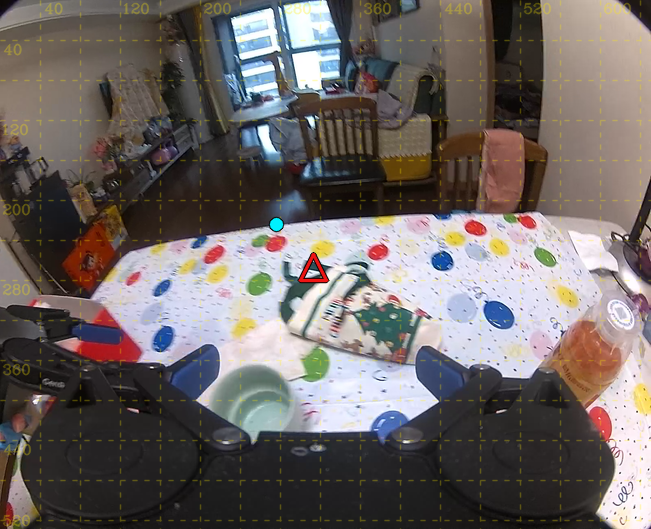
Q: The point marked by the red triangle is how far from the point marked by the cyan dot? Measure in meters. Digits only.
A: 1.55
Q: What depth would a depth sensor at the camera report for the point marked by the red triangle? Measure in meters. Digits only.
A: 0.48
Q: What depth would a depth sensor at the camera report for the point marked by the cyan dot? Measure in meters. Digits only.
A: 1.97
